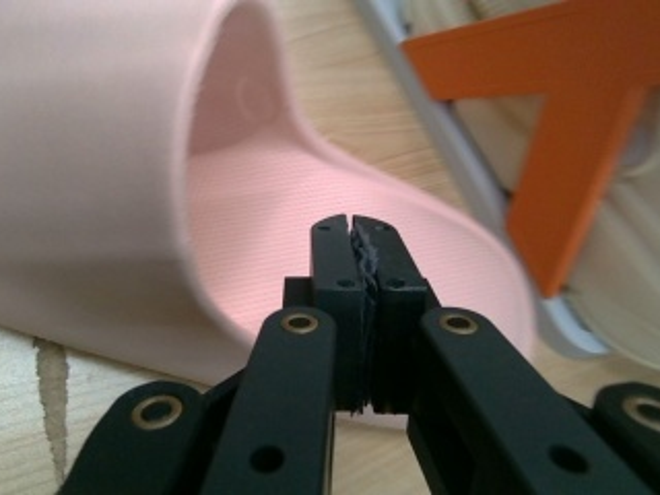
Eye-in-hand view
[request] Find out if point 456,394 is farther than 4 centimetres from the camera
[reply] yes
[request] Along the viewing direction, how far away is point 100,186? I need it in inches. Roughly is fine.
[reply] Looks like 4 inches.
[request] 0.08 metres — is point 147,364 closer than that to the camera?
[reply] no
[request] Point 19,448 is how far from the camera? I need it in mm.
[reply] It's about 120 millimetres away.
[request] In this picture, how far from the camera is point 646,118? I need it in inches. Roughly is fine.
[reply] It's about 6 inches away.
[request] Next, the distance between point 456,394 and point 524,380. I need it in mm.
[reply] 9 millimetres
